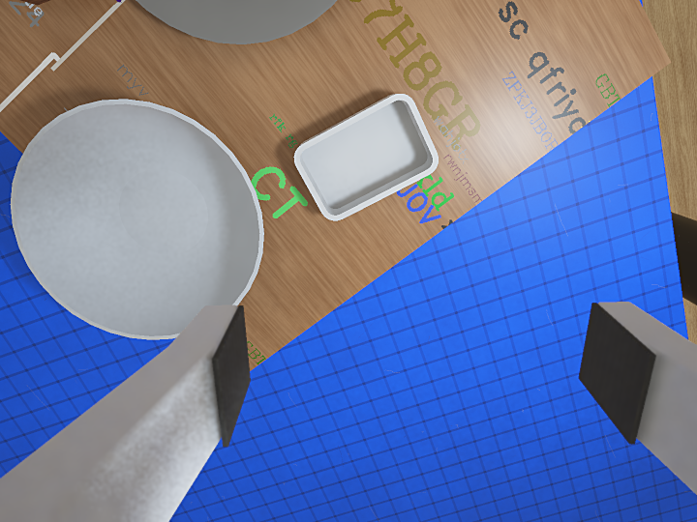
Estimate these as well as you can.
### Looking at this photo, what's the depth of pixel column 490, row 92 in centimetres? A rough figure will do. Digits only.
35

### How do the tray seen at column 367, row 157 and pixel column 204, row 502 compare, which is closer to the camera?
tray seen at column 367, row 157

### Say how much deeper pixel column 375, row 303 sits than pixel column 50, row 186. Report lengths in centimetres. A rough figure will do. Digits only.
7

